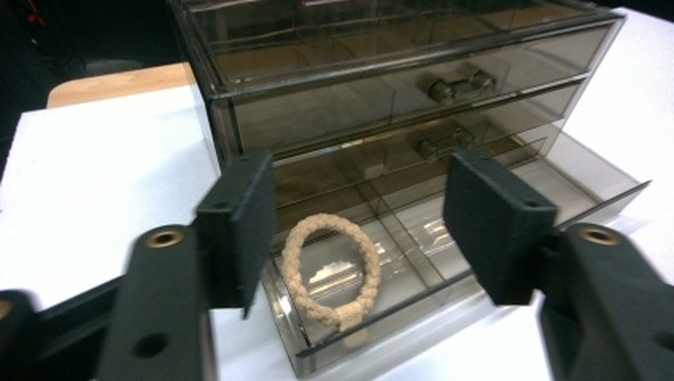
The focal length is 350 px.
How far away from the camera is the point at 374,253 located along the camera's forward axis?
0.618 feet

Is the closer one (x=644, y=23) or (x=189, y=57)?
(x=189, y=57)

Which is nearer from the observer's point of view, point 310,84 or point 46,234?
point 310,84

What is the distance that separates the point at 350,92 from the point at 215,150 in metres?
0.061

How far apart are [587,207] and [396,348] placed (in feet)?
0.556

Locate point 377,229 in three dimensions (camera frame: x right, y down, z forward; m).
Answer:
(0.025, 0.024, 0.212)

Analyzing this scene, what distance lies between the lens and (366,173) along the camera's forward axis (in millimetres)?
185

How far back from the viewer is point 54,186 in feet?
0.772

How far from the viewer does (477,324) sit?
17.5 cm

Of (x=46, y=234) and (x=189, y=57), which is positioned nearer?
(x=189, y=57)

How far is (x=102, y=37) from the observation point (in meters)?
1.511

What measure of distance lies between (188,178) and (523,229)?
0.738ft

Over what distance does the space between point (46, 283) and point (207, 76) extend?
150 mm

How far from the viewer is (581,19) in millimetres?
189

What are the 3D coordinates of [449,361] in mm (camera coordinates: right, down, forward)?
(53, 80, 162)

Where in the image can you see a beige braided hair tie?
(333,269)

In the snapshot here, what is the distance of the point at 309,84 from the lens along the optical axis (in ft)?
0.448

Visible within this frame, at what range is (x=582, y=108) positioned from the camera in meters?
0.331
